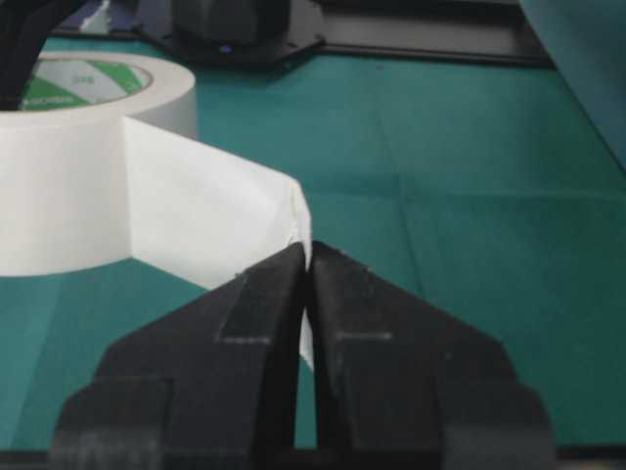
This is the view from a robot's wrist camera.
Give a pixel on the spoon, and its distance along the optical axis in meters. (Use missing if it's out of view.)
missing
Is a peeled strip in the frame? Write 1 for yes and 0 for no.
1
